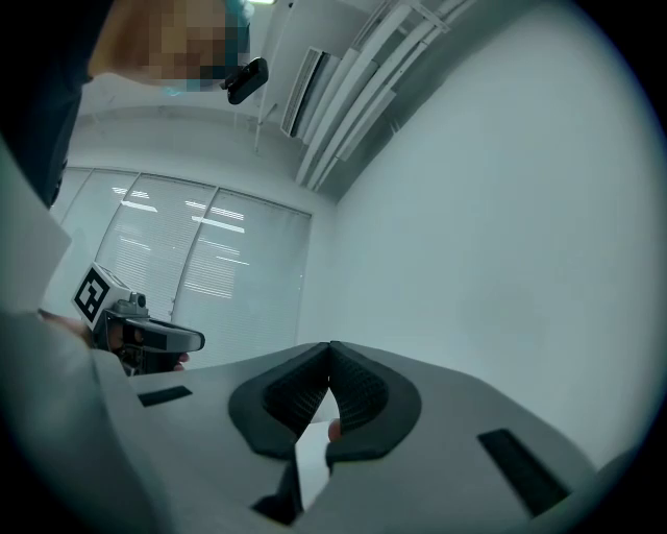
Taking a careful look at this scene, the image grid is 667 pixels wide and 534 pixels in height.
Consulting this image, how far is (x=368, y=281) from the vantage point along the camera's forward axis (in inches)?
40.84

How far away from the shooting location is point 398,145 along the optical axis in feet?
3.363

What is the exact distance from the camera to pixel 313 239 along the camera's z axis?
1.747 metres

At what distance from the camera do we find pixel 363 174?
4.923ft

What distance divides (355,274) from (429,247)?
2.028 feet

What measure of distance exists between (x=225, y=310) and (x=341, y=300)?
39.66 inches

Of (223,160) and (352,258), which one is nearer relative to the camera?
(352,258)

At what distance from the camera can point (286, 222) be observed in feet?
5.496

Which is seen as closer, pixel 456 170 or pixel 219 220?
pixel 456 170

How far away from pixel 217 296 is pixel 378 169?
1.799m

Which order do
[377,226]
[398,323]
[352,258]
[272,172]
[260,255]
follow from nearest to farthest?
[398,323]
[377,226]
[352,258]
[260,255]
[272,172]

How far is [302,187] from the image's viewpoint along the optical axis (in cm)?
189.4

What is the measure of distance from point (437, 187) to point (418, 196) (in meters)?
0.124

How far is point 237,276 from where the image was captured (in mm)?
1300

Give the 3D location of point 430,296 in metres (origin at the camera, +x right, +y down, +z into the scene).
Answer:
(0.416, 0.140, 0.606)

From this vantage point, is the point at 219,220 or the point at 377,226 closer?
the point at 377,226

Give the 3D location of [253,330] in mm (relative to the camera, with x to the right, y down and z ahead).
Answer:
(-703, 581, 1242)

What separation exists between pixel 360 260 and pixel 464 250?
2.457ft

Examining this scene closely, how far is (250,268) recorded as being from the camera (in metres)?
1.377

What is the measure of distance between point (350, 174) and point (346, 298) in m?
1.572

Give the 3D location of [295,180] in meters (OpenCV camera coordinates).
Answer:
(-0.494, -1.076, 1.873)

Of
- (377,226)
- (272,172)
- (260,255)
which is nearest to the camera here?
(377,226)

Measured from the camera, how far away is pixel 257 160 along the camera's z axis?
5.615 ft
